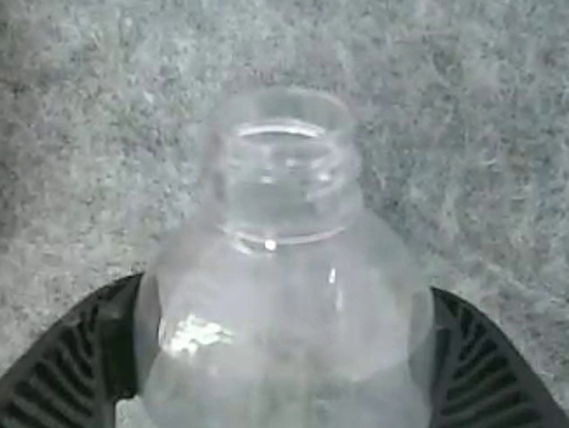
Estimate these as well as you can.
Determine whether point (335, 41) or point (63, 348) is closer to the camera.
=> point (63, 348)
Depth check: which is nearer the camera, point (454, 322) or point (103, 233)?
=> point (454, 322)
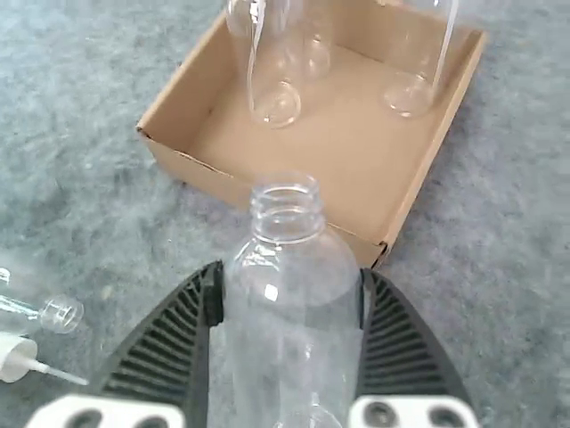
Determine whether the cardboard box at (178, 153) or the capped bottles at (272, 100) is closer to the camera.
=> cardboard box
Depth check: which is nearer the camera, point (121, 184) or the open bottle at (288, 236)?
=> open bottle at (288, 236)
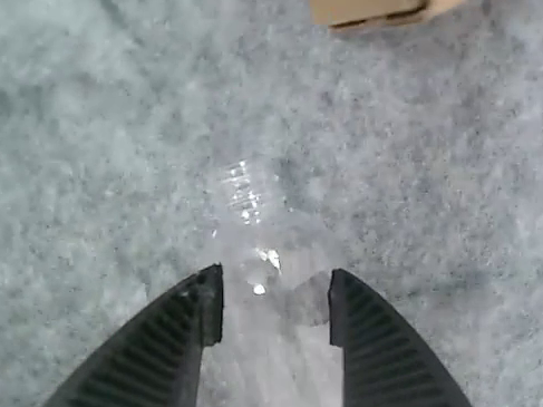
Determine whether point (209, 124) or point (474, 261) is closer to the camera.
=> point (209, 124)
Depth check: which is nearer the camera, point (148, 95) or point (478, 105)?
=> point (148, 95)
